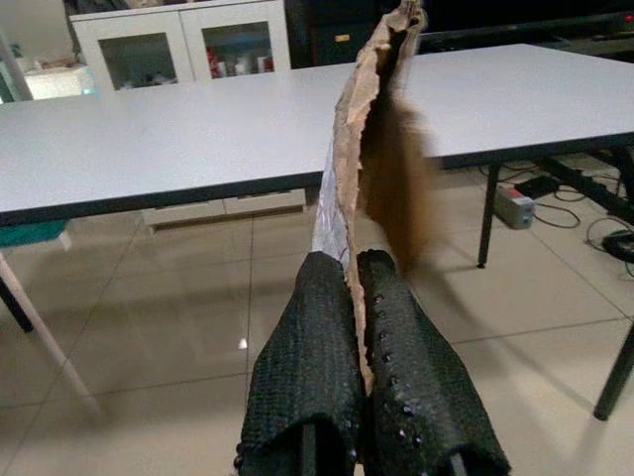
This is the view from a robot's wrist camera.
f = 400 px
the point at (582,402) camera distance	90.6 centimeters
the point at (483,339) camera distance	106.9 centimeters
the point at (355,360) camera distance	6.3 centimeters
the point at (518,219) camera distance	146.4 centimeters
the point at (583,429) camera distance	85.6 centimeters
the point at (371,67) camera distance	9.1 centimeters
